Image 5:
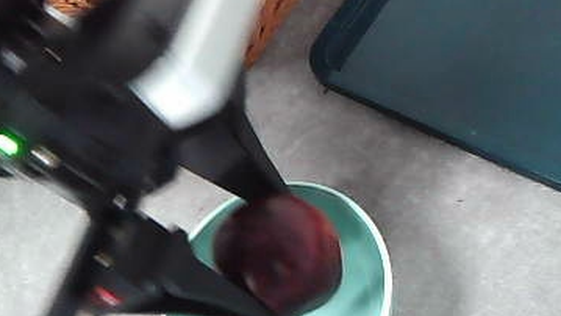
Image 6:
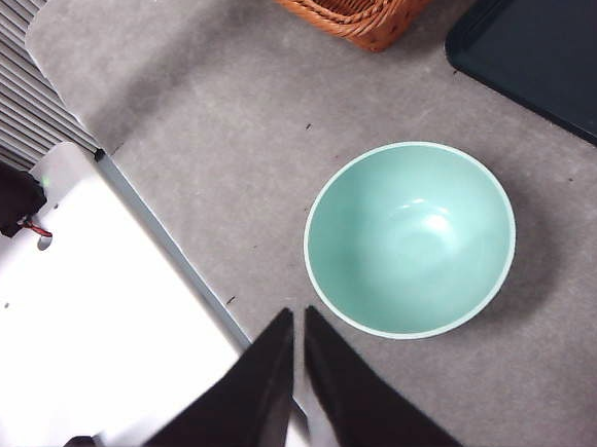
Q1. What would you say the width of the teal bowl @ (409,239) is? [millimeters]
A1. I'd say 123 millimeters.

